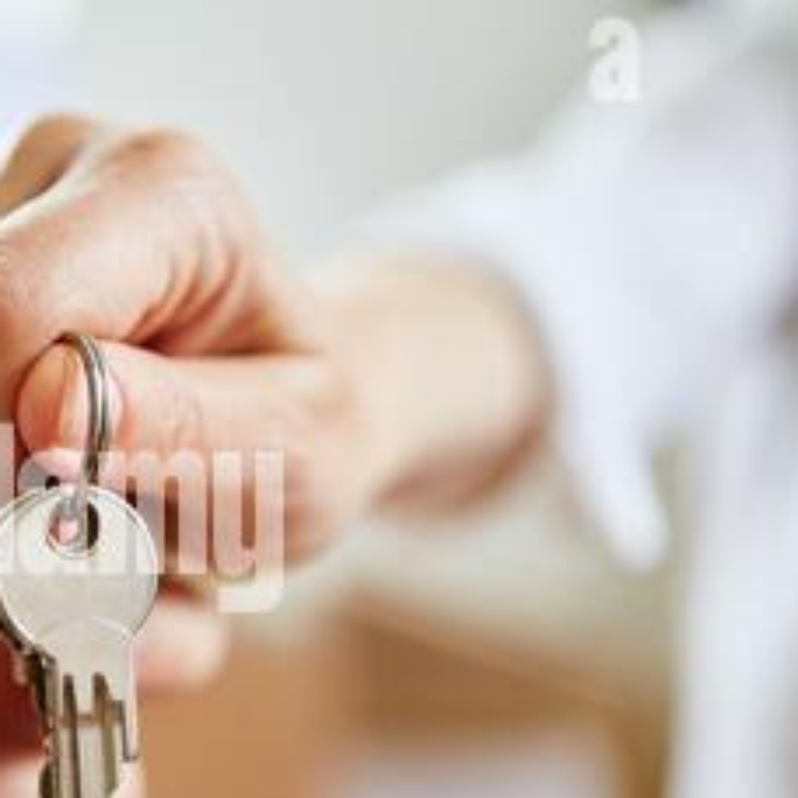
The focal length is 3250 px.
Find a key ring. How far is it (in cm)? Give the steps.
Location: (92, 432)
Edges: (82, 547), (92, 341)
Span in pixels = sqrt((92 - 82)^2 + (547 - 341)^2) = 206 px
Actual span ≈ 2.3 cm
Distance = focal length * actual span / span in pixels = 3250 * 2.3 / 206 = 36.3 cm
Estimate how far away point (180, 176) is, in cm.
39.5
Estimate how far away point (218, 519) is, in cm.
41.5
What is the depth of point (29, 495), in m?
0.358
